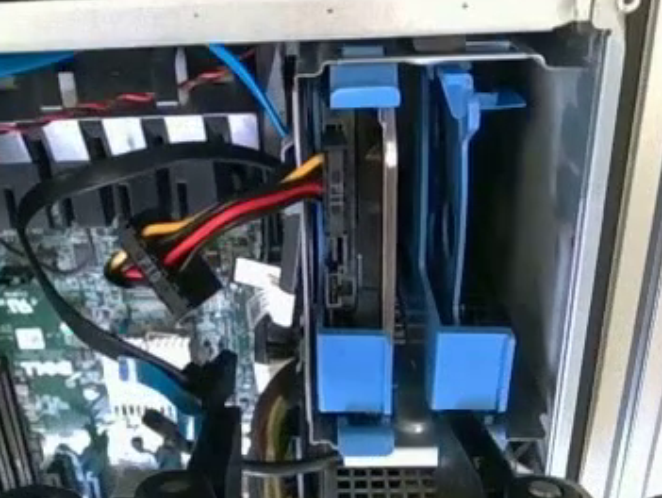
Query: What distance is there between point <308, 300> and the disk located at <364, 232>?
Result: The distance separating point <308, 300> and the disk located at <364, 232> is roughly 0.029 meters.
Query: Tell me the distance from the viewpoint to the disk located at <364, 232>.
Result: In this image, the depth of the disk located at <364, 232> is roughly 0.197 meters.
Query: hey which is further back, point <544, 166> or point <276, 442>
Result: Looking at point <544, 166> and point <276, 442>, the one further back is point <276, 442>.
